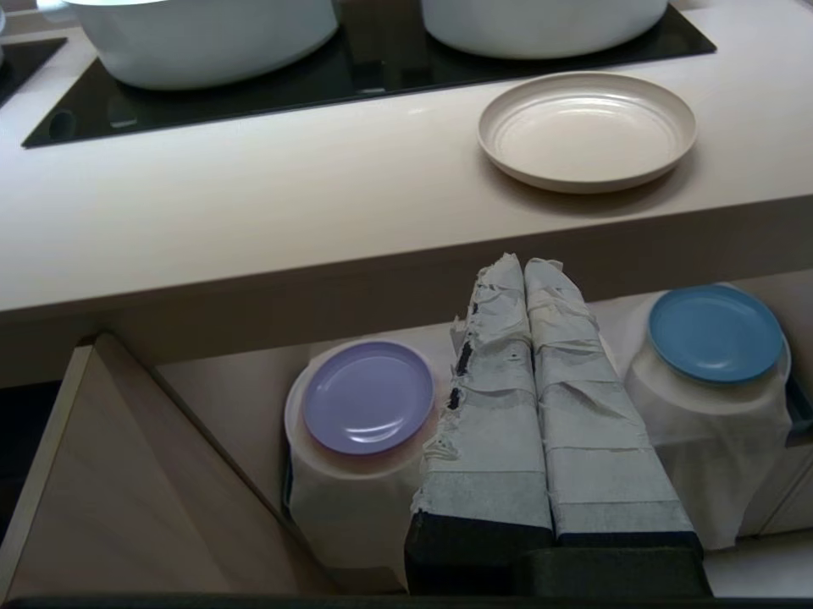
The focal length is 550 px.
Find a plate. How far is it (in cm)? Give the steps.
Pixel: (586, 129)
Edges: (478, 133), (696, 133)
Size in the image = 696 - 478 = 218 px
Actual size ≈ 20.0 cm
Distance = focal length × actual size / size in the image = 550 × 20.0 / 218 = 50.5 cm
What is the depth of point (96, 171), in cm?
57.5
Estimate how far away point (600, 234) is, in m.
0.454
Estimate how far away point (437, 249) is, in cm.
44.4
